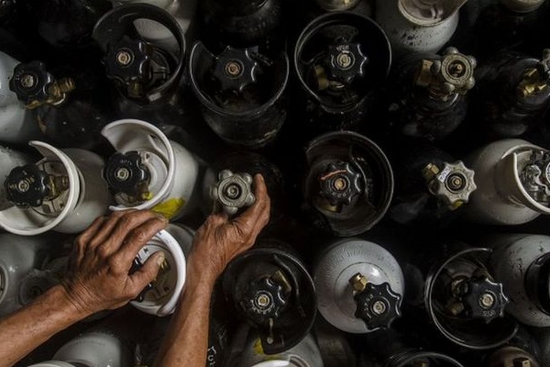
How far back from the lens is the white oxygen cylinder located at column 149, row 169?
~131.6 centimeters
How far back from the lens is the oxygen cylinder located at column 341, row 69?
~125.1 centimeters
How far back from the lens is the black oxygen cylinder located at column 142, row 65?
~127.1 centimeters
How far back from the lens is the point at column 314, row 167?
~132.6 centimeters
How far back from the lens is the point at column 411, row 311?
~142.3 centimeters
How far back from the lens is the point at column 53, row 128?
~141.3 centimeters
